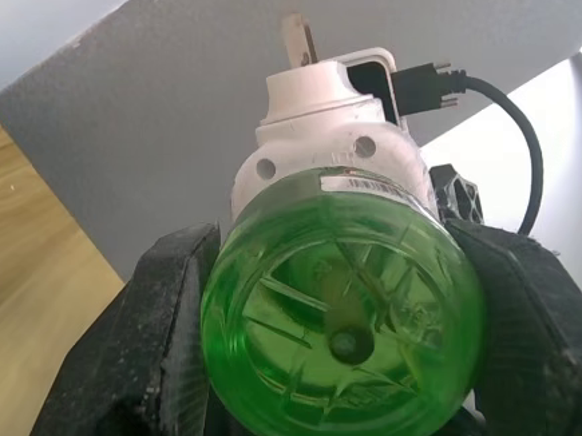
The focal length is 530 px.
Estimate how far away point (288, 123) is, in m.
0.139
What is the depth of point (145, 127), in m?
0.732
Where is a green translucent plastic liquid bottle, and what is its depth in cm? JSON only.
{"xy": [344, 312], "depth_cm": 7.7}
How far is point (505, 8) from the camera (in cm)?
71.9
